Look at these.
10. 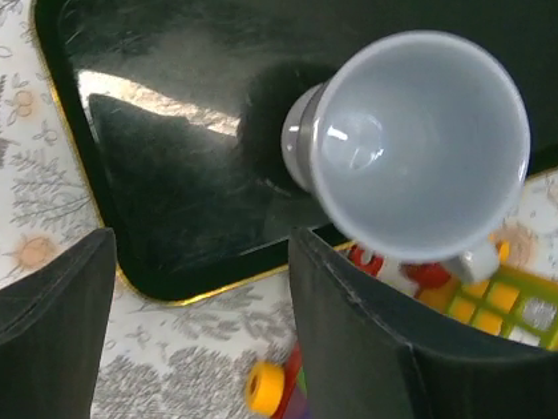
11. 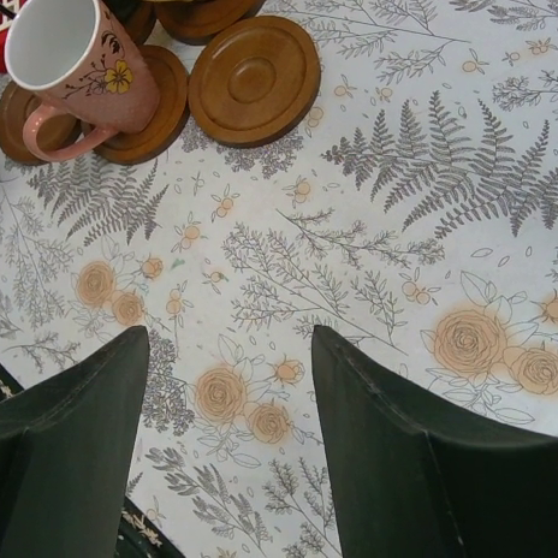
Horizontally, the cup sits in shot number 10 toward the right.
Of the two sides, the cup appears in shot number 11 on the left.
